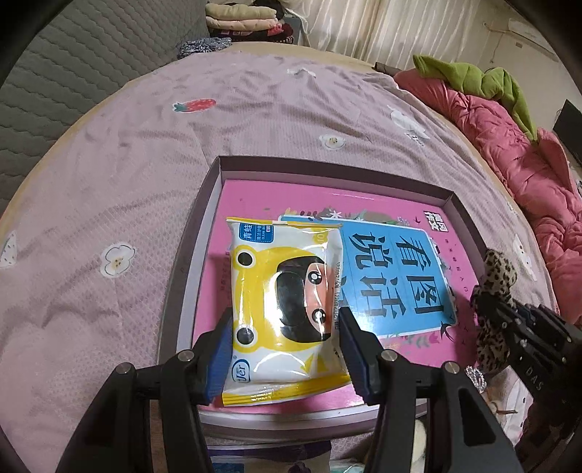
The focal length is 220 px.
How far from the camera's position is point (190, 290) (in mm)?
142

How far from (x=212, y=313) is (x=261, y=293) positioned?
0.049 m

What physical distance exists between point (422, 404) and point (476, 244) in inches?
7.79

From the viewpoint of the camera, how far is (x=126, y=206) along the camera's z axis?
0.558ft

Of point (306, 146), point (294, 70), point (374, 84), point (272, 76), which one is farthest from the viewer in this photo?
point (374, 84)

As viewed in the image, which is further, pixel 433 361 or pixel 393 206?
pixel 393 206

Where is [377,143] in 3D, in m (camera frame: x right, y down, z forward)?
(0.134, -0.167, 0.290)

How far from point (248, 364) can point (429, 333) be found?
0.148m

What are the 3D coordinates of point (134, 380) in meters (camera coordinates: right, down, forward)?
(-0.056, 0.046, 0.058)

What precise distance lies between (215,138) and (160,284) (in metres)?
0.199

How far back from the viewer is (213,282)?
155 millimetres

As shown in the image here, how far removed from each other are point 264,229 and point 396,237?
0.142 meters

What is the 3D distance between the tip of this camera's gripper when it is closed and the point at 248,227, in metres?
0.057

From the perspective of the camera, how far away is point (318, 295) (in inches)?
4.84

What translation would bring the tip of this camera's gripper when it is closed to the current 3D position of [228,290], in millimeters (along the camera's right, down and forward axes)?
(-43, -9, 23)

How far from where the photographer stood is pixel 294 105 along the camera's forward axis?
312 millimetres

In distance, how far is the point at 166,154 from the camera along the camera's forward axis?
21.8 cm

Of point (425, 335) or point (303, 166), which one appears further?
point (303, 166)

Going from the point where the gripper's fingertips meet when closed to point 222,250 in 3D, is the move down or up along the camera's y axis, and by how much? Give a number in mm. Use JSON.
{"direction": "up", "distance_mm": 38}

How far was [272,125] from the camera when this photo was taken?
0.909ft

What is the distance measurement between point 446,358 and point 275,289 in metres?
0.159

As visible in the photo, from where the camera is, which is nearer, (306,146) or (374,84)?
(306,146)

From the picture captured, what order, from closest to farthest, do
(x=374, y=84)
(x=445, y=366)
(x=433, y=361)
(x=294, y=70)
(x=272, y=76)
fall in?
(x=445, y=366), (x=433, y=361), (x=272, y=76), (x=294, y=70), (x=374, y=84)

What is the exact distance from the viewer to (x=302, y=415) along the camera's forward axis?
4.46 inches

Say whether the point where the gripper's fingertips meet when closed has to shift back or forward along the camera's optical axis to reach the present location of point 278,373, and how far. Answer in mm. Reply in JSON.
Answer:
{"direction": "back", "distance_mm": 30}

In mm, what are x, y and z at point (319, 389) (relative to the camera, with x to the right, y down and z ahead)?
(16, 70, 100)

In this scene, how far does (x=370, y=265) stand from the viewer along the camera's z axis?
0.600 ft
